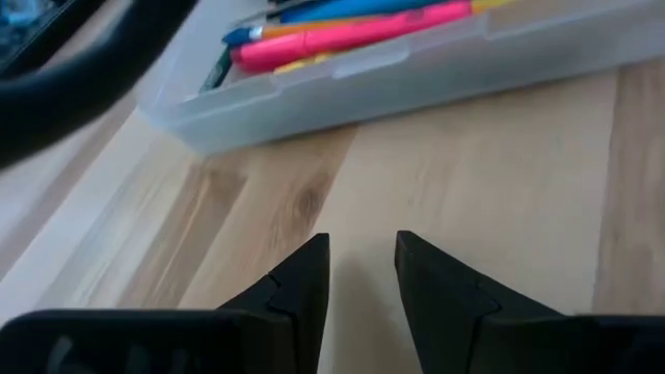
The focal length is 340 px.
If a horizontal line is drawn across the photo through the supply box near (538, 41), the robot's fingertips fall below it.
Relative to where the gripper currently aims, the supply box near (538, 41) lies 0.053 m right and 0.064 m up.
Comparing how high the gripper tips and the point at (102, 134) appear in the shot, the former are lower.
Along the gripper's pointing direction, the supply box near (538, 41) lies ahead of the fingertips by 0.016 m.
